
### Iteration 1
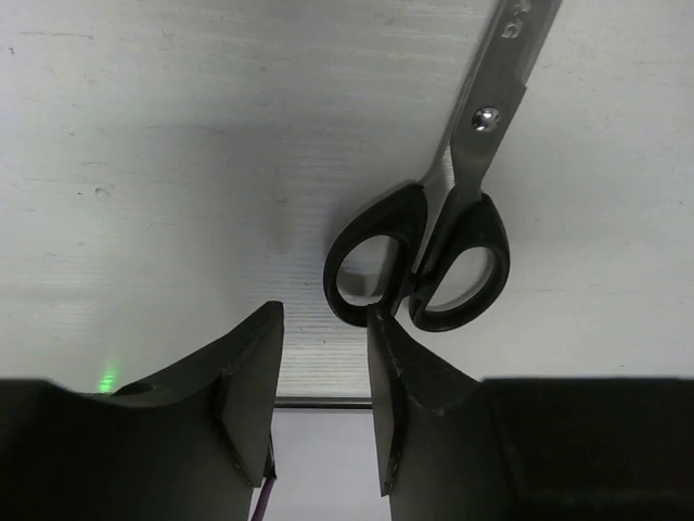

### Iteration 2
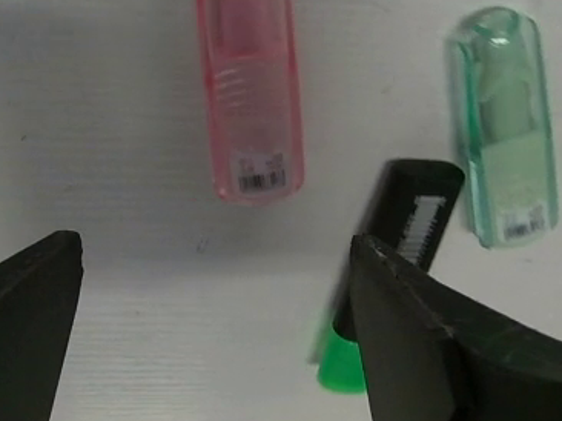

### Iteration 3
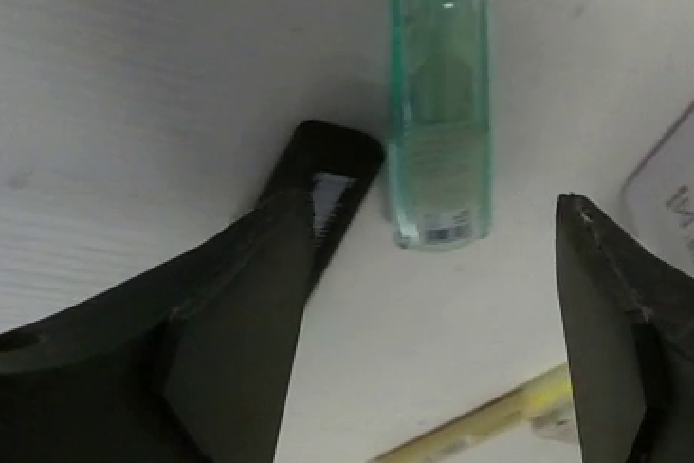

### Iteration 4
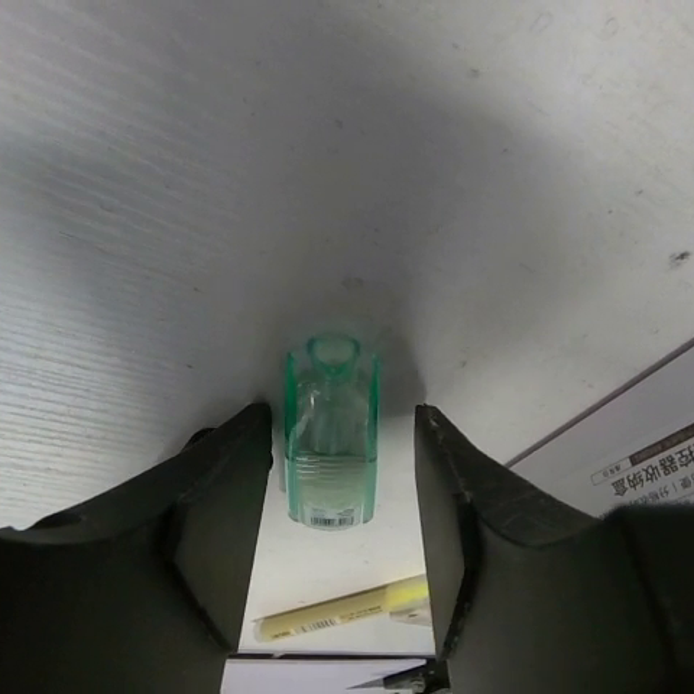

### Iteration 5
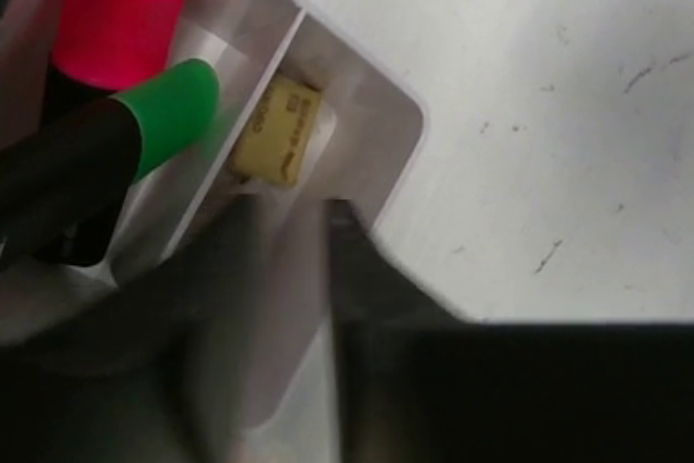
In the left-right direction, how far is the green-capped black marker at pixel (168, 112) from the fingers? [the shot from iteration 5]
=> Probably 2.7 cm left.
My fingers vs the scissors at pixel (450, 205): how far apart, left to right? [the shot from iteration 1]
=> I'd say 3.9 cm right.
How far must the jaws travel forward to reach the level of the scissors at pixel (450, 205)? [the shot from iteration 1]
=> It's 1.4 cm.
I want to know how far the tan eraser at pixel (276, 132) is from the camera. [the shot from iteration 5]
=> About 22.8 cm.
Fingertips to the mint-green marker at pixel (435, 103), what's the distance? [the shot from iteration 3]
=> About 3.2 cm from the mint-green marker at pixel (435, 103).
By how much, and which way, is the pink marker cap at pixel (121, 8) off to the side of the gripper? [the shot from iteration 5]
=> 3.8 cm left to line up with the pink marker cap at pixel (121, 8).
